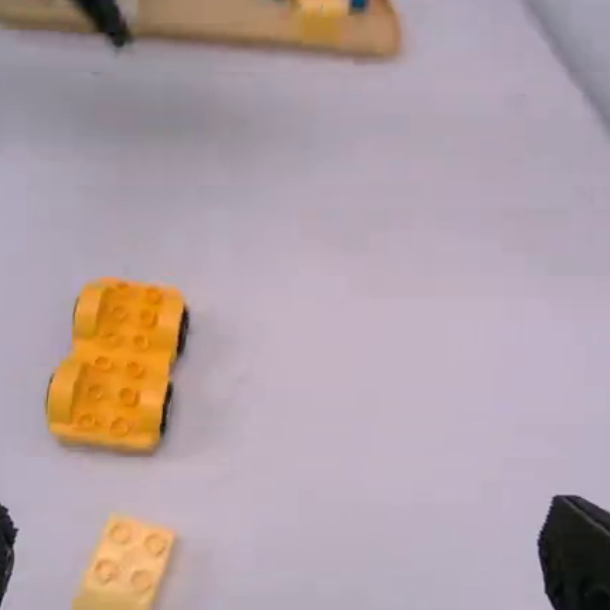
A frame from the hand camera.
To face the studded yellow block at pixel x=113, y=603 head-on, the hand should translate 7.2 cm to the left and 13.7 cm down.
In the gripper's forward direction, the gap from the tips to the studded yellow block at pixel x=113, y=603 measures 9.1 cm.
